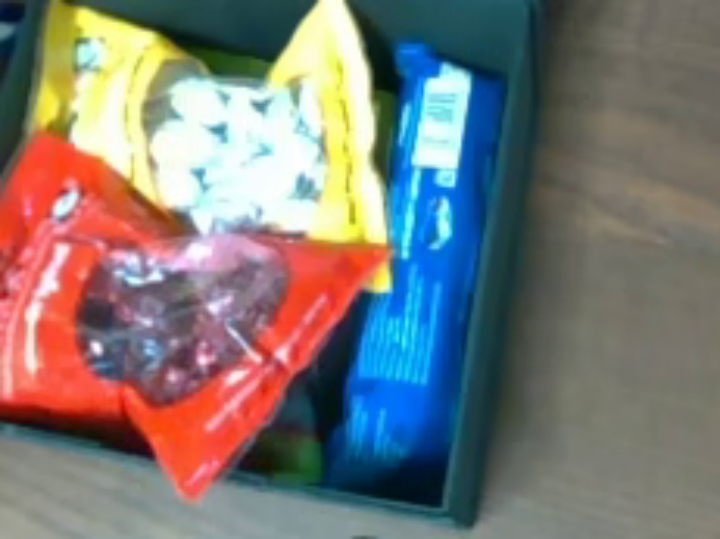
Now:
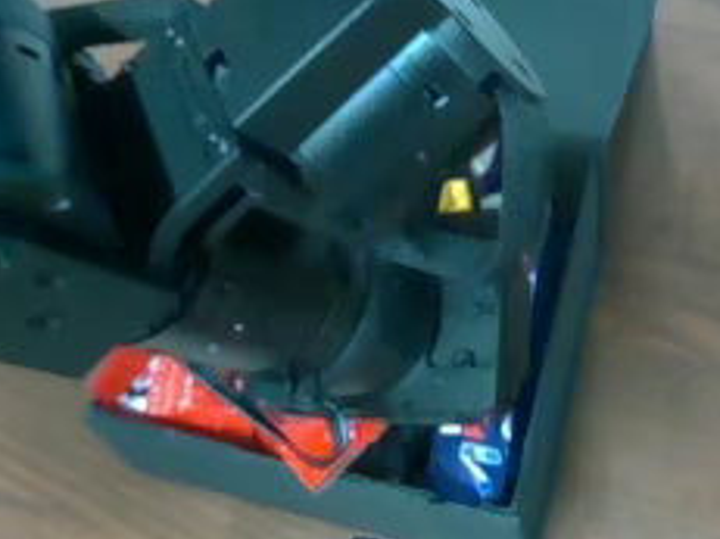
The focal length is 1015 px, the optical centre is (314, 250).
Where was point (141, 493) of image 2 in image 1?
[7, 460]
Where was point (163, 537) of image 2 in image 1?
[39, 512]
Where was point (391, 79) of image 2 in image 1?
moved
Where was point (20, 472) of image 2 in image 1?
out of view
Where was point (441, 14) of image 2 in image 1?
moved
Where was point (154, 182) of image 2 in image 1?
moved
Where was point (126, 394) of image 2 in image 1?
out of view
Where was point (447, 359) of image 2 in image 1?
moved
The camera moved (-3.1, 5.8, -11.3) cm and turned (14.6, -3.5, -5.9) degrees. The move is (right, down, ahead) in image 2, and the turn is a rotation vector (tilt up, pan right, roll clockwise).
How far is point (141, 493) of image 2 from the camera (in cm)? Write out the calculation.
Same point in image 1: (7, 460)
Lens distortion: small
Corrected for the turn = (7, 460) rotated by (-14.6, 3.5, 5.9) degrees = (15, 711)
Disparity in y = 711 − 493 = 218 px
Pixels from centre = 711 − 250 = 461 px
Depth = (focal length × move down − pixels from centre × move ahead) ÷ disparity = (1015 × 5.8 − 461 × (-11.3)) ÷ 218 = (5887 − (-5209.3)) ÷ 218 = 11096.3 ÷ 218 = 50.9 cm
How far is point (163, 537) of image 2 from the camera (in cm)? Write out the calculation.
Same point in image 1: (39, 512)
Lens distortion: small
Corrected for the turn = (39, 512) rotated by (-14.6, 3.5, 5.9) degrees = (39, 776)
Disparity in y = 776 − 537 = 239 px
Pixels from centre = 776 − 250 = 526 px
Depth = (focal length × move down − pixels from centre × move ahead) ÷ disparity = (1015 × 5.8 − 526 × (-11.3)) ÷ 239 = (5887 − (-5943.8)) ÷ 239 = 11830.8 ÷ 239 = 49.5 cm
